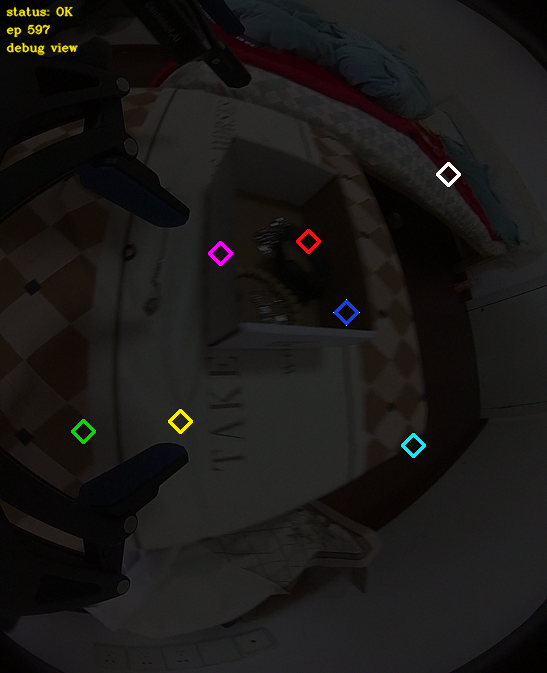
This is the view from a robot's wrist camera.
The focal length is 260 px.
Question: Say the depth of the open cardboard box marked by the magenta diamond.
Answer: Its depth is about 18.3 cm.

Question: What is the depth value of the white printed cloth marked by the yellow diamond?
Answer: Roughly 18.7 cm.

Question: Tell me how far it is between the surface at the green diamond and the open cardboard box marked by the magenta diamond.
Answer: Roughly 17.1 cm.

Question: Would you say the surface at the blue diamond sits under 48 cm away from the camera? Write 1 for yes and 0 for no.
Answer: 1

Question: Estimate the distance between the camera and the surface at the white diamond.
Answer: Its depth is about 68.5 cm.

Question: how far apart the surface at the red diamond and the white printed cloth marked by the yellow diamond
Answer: ~18.0 cm

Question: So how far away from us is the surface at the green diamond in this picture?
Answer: Roughly 15.2 cm.

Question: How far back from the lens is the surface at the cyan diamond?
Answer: I'd say 96.2 cm.

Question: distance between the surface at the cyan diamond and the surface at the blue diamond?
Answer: approx 109.7 cm

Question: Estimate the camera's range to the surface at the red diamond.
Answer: About 20.8 cm from the camera.

